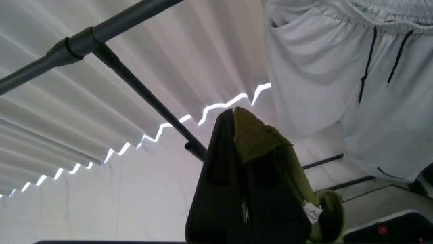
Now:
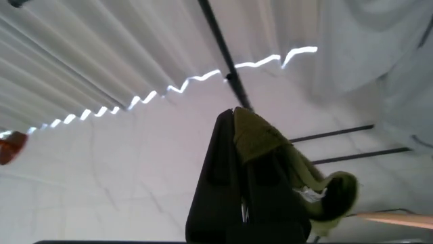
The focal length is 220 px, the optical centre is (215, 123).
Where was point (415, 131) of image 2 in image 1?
[378, 164]
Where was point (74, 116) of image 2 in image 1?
[45, 177]
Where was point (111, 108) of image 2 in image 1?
[86, 163]
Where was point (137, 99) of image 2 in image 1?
[112, 151]
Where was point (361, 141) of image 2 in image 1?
[336, 171]
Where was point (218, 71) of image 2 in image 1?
[190, 116]
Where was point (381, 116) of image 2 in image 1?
[347, 152]
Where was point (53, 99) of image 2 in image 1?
[20, 163]
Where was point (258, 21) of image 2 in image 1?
[220, 66]
